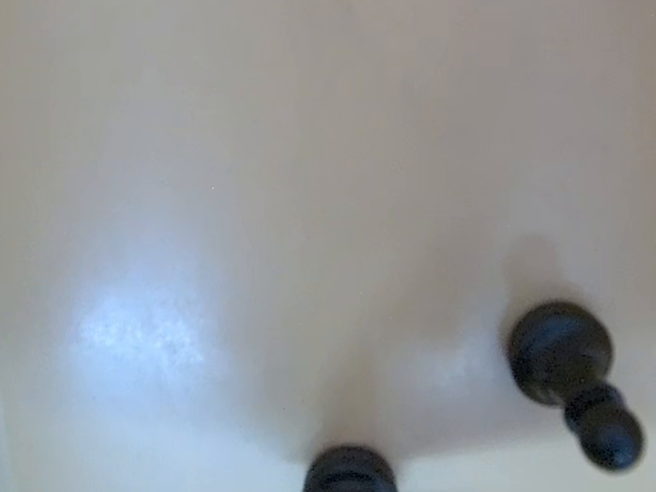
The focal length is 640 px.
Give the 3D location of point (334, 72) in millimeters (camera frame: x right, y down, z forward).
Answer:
(1, -23, 87)

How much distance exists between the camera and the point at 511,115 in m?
0.09

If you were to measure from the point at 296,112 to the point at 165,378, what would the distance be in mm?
46

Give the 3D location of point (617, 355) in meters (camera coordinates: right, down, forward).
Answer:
(0.046, 0.016, 0.105)

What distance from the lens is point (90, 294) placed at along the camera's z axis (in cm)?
10.0

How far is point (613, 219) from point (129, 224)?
0.07 metres

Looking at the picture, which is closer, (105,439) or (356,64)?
(356,64)

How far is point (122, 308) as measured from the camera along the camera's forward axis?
10.1 centimetres

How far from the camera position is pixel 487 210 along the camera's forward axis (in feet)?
0.31

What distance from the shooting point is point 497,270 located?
99 millimetres

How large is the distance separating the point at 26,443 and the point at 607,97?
0.10m

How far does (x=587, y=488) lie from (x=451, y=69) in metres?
0.07

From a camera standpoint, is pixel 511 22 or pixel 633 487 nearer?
pixel 511 22

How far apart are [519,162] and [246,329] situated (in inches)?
1.89

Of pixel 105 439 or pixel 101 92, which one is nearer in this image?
pixel 101 92

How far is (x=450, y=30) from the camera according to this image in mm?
85

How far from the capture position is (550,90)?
0.09 meters

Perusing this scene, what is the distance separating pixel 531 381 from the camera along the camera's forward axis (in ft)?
0.33

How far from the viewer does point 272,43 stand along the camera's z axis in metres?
0.09

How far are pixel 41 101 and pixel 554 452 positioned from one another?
96 millimetres

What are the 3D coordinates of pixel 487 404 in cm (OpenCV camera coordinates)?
(2.6, 2.4, 10.8)
